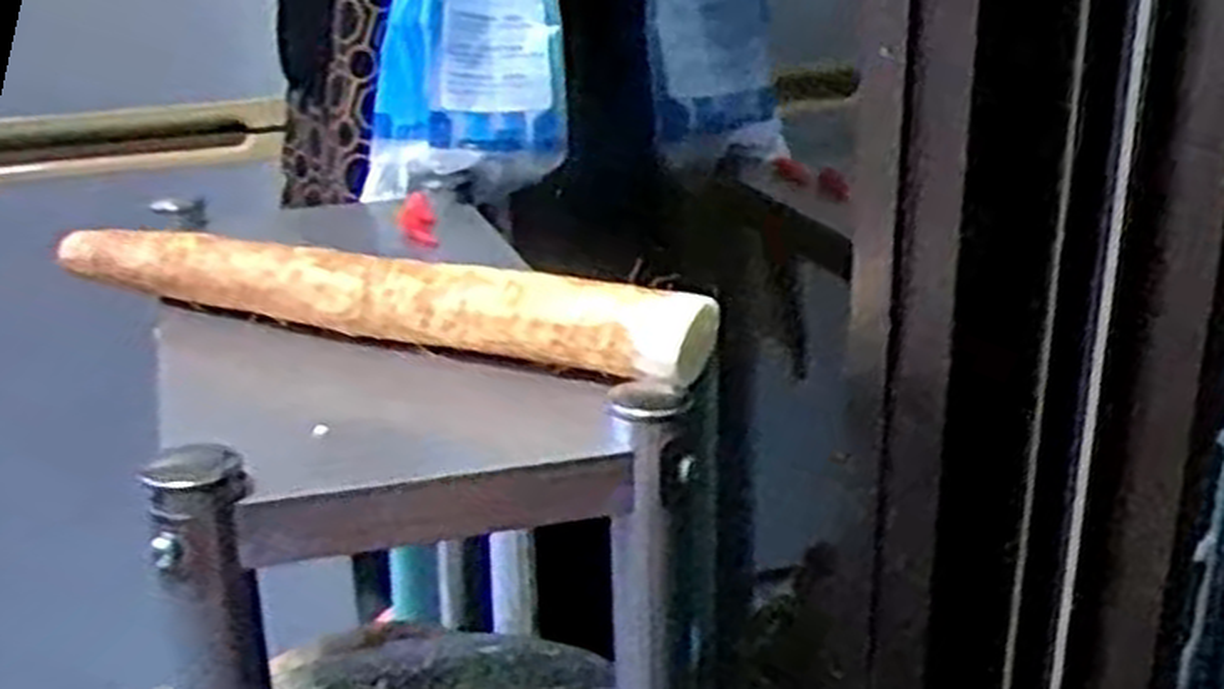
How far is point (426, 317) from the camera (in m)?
0.547
